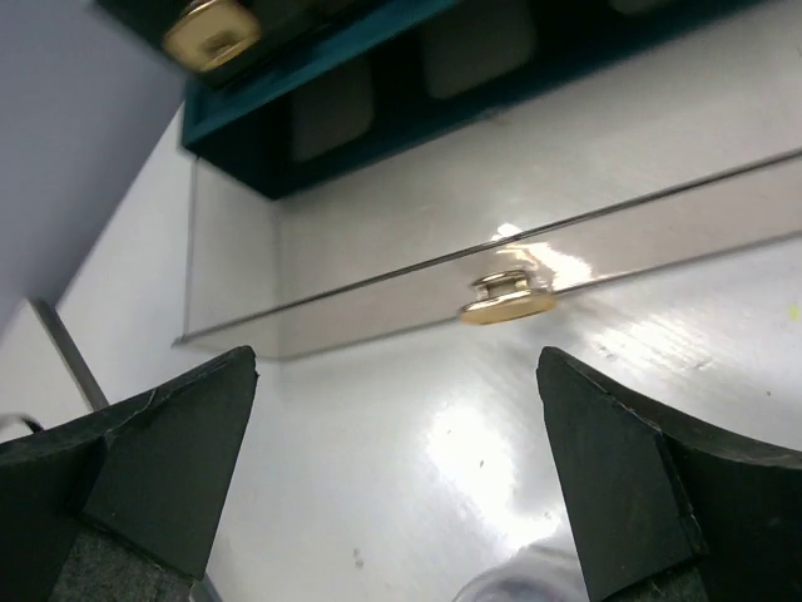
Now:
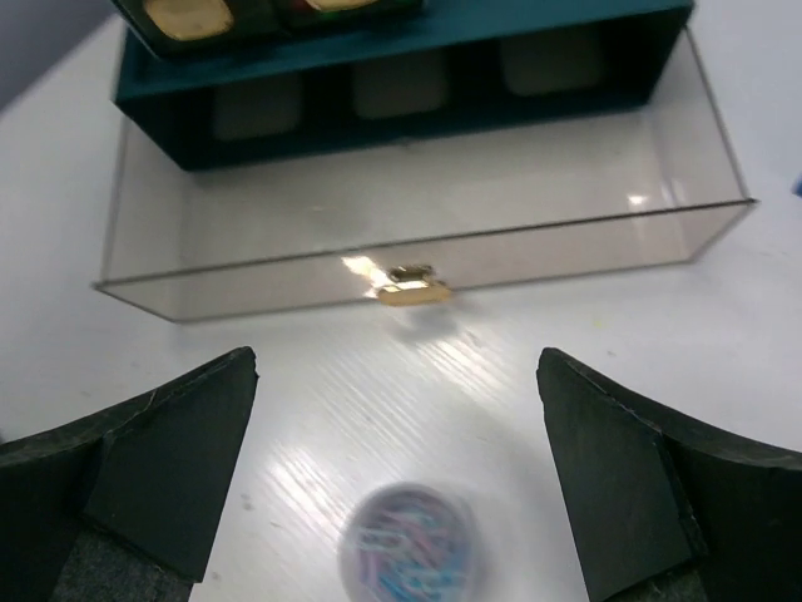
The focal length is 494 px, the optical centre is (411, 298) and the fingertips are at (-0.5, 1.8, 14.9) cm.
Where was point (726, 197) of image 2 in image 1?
out of view
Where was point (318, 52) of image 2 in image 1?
[360, 34]
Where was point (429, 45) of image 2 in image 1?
out of view
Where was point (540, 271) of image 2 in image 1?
[689, 248]
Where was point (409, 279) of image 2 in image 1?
[500, 288]
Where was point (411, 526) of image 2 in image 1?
out of view
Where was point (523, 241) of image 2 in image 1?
[639, 218]
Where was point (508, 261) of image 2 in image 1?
[632, 245]
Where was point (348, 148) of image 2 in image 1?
[428, 136]
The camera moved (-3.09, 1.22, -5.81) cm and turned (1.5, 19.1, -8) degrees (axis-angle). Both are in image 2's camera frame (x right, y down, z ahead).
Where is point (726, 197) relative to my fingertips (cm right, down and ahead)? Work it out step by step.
Match in image 1: out of view, so can't triangulate
Depth by eye ≈ 30.0 cm
Right of the camera ≈ 19.4 cm
Down from the camera ≈ -6.2 cm
Offset = (right, down, depth) - fingertips = (19.4, -6.2, 30.0) - (-0.5, 1.8, 14.9) = (19.9, -8.0, 15.1) cm
Would the fingertips close on that exact spot? no
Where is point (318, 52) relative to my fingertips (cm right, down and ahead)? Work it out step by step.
Match in image 1: (360, 34)
Lens distortion: small
Corrected for the turn = (360, 34) rotated by (-1.5, -19.1, 8) degrees = (225, 13)
Disparity in x = 225 - 318 = -93 px
Pixels from centre = 225 - 411 = -186 px
Depth = (focal length · move right - pixels from centre · move ahead) / disparity = (494 · (-3.09) - (-186) · (-5.81)) / (-93) = (-1526.46 - 1080.66) / (-93) = -2607.12 / (-93) = 28.0 cm
Right of the camera = (x - centre x) · depth / focal length = (318 - 411) · 28.0 / 494 = -5.3 cm
Down from the camera = (y - centre y) · depth / focal length = (52 - 298) · 28.0 / 494 = -13.9 cm
Offset = (right, down, depth) - fingertips = (-5.3, -13.9, 28.0) - (-0.5, 1.8, 14.9) = (-4.8, -15.7, 13.1) cm
Would the fingertips close on that exact spot? no
